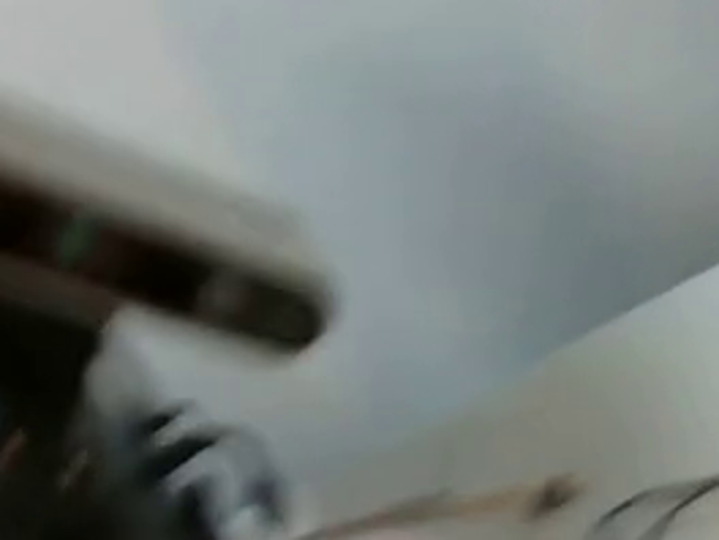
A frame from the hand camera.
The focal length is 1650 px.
**Question:** Based on this photo, what's the distance between pixel [230, 99] and pixel [578, 91]? Measure in cm. Tell me briefly.
**Answer:** Somewhere around 19.9 cm.

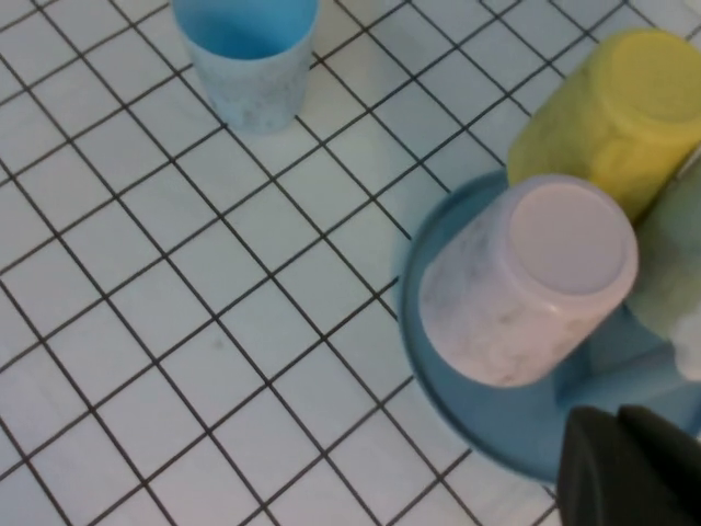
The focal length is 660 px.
**Question:** Based on this photo, what's the distance between pixel [262, 290] and pixel [602, 118]? Measure in cm. Tell me briefly.
**Answer:** Somewhere around 20.2 cm.

